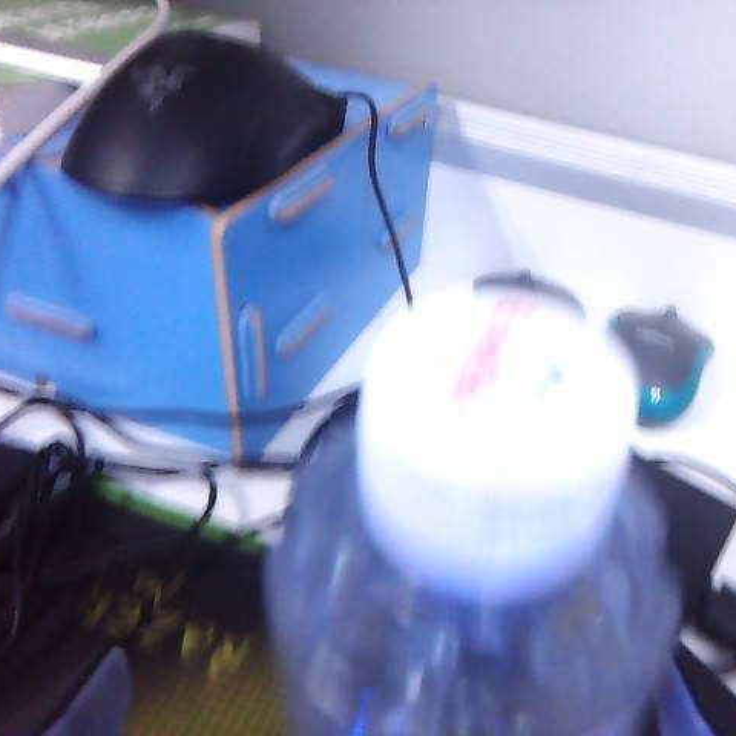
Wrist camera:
> What's the horizontal offset of the white cap located at <496, 431> from the tool tip in this view (cm)?
right by 1.3
> From what the wrist cam shows, up or down to be dead-on the white cap located at <496, 431>?
up
